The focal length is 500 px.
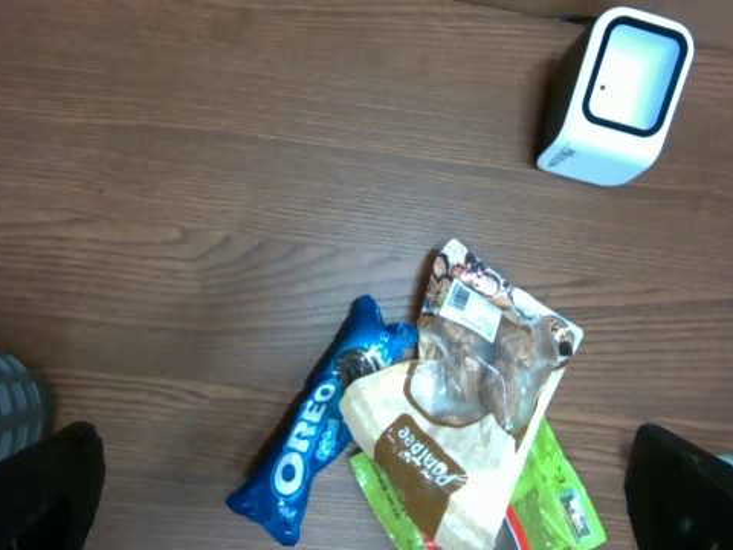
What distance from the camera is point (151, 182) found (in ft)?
1.367

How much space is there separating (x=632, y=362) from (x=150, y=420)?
0.425 metres

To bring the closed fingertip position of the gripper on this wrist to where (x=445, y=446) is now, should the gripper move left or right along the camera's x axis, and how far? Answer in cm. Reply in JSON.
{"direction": "right", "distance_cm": 6.2}

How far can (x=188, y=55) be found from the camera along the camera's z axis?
1.430ft

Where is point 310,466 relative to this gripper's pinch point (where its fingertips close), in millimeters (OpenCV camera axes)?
(-39, 109, 273)

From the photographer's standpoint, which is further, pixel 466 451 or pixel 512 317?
pixel 512 317

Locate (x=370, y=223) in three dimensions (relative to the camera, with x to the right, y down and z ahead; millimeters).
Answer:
(3, -45, 439)

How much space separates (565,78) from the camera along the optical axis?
1.441 feet

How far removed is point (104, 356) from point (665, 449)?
40.8cm

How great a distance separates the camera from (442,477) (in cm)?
36.7

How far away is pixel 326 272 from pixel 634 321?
0.290 metres

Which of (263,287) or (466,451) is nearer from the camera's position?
(466,451)

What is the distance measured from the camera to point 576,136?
16.26 inches

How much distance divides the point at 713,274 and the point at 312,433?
41.0cm

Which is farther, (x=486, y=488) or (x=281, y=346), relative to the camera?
(x=281, y=346)

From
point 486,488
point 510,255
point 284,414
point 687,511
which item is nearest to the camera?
point 687,511

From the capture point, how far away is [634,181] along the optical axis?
1.582 ft

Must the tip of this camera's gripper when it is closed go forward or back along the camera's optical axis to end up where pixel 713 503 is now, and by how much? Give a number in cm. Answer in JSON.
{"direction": "back", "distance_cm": 2.6}

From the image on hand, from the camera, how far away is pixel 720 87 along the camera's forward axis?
0.510m

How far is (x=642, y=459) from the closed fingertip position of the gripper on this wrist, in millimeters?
51

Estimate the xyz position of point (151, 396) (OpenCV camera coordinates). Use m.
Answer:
(-0.173, 0.098, 0.394)

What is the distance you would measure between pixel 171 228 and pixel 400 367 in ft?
0.730

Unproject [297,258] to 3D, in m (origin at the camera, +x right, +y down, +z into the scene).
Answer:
(-0.060, -0.014, 0.426)

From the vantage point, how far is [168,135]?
0.424m

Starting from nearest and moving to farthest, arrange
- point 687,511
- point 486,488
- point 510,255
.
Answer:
point 687,511, point 486,488, point 510,255

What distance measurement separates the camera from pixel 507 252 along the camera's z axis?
45.4 centimetres

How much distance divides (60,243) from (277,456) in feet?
0.809
